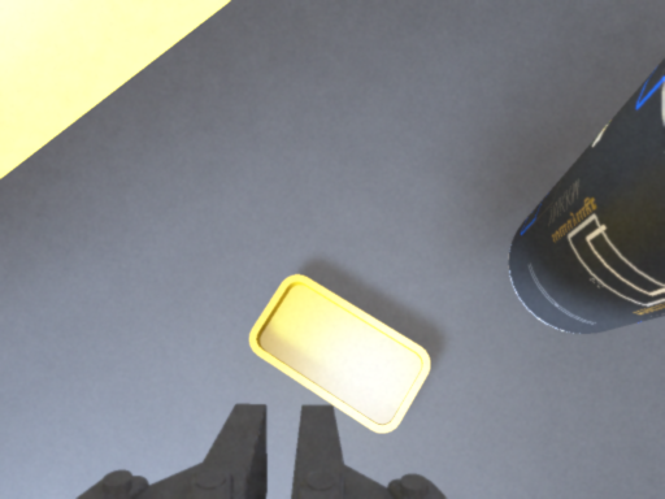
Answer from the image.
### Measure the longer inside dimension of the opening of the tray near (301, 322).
6.0 centimetres

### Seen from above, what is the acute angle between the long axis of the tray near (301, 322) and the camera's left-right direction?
32°

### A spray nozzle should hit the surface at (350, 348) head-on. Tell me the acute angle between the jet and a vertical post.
0°

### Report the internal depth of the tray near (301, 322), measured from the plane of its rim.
0.8 centimetres

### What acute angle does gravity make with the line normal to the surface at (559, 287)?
90°

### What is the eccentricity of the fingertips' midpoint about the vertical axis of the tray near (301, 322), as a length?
2.8 centimetres

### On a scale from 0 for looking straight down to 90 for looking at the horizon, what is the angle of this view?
15°

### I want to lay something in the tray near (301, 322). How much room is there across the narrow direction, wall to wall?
3.0 centimetres

